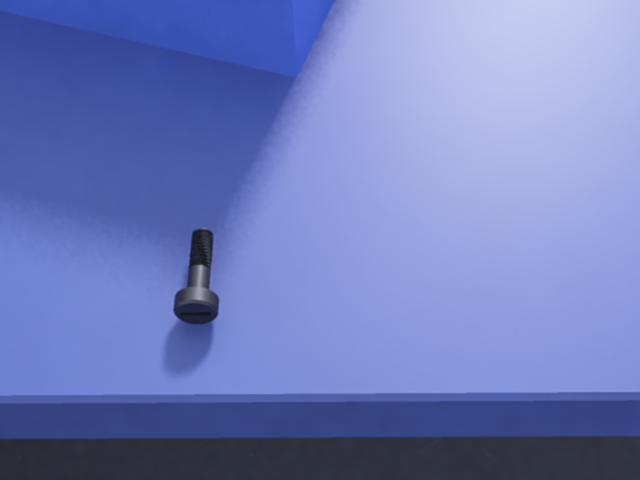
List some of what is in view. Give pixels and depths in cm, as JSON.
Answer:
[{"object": "bolt", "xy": [198, 292], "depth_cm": 35.0}]

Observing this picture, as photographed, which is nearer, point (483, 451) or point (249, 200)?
point (249, 200)

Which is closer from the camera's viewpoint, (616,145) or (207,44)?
(616,145)

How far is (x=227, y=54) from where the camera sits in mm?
433

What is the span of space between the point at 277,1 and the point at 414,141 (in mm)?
75

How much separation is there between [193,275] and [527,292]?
0.115m

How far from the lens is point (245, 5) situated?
1.338ft

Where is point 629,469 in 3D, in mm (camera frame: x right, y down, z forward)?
(354, 263, 1206)

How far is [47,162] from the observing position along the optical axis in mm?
406

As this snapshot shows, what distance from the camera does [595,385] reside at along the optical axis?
34.3 centimetres

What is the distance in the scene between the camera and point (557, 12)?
0.450 meters

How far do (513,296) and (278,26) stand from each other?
14.0 centimetres

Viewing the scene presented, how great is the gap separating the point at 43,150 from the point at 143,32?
6.9 centimetres

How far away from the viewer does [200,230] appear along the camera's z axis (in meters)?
0.371

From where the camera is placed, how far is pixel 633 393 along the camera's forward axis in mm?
341

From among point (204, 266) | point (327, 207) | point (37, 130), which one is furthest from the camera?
point (37, 130)

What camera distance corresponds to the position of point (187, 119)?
1.371ft

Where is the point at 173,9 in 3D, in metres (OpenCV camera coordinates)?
(-0.059, -0.092, 0.423)
